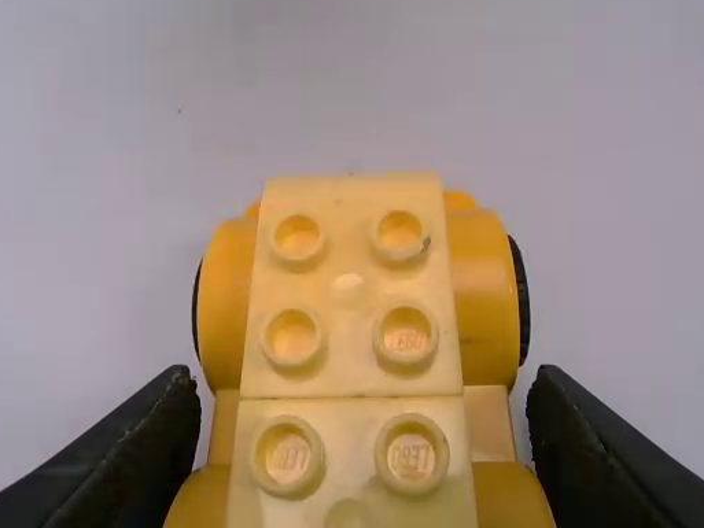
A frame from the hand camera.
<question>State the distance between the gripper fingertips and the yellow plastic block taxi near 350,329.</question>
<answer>1.0 inches</answer>
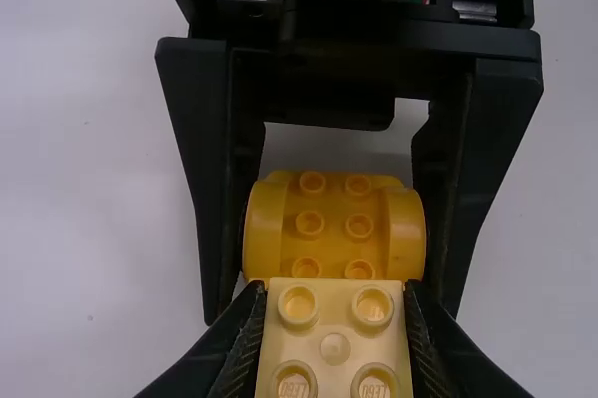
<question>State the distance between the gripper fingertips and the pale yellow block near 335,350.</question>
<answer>0.5 inches</answer>
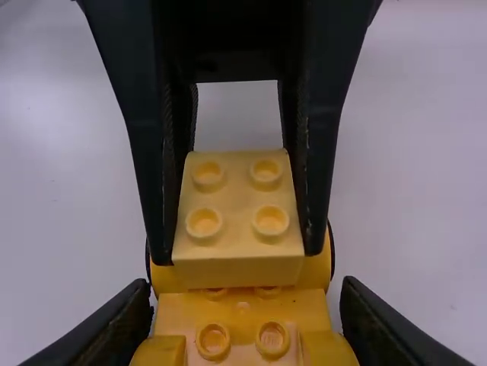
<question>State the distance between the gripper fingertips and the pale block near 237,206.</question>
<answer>1.3 inches</answer>
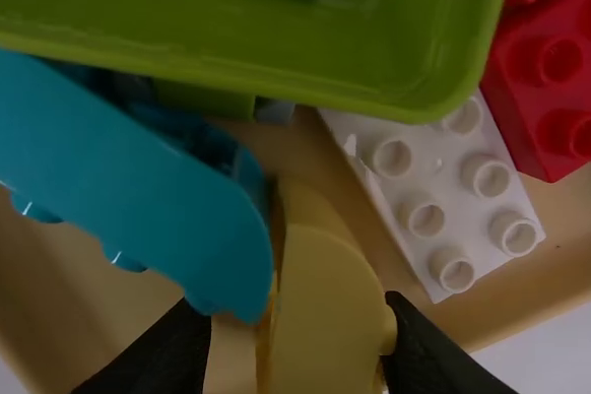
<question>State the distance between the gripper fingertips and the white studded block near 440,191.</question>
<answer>1.8 inches</answer>
